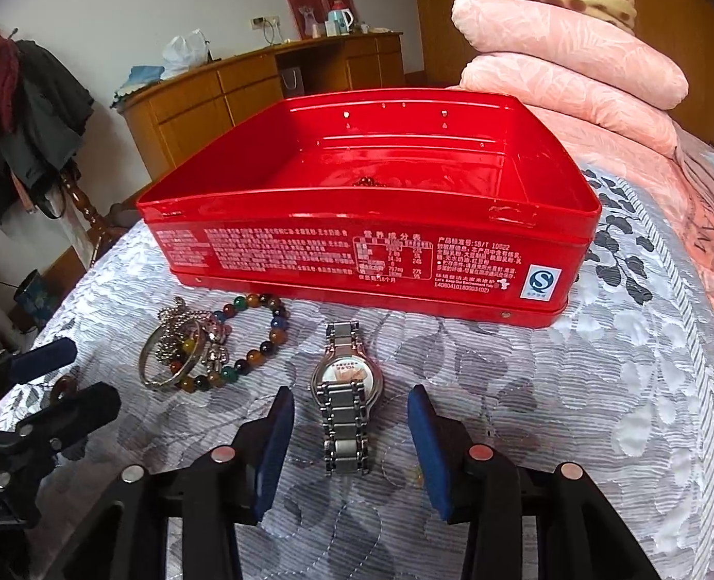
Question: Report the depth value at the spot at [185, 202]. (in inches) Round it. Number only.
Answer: 6

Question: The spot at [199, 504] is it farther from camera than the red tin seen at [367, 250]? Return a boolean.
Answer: false

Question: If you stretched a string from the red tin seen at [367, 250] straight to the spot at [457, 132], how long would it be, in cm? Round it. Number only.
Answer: 23

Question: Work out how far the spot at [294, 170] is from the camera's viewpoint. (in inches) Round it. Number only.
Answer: 12

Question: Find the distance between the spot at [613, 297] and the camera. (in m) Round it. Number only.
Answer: 0.15

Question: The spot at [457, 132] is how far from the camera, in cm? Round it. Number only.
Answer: 28

